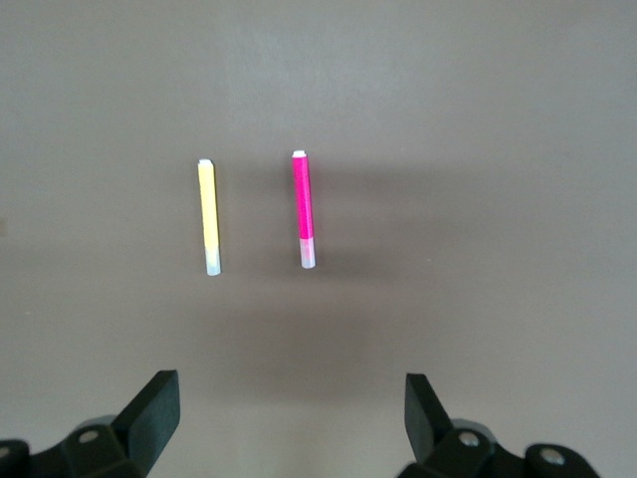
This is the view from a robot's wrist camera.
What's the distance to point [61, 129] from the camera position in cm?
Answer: 41 cm
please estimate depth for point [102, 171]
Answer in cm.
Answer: 42 cm
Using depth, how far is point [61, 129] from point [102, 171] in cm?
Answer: 6 cm
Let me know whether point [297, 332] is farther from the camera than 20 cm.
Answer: Yep
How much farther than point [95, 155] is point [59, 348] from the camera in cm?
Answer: 7 cm
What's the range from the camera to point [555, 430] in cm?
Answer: 52 cm
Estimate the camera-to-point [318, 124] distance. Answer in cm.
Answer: 41 cm
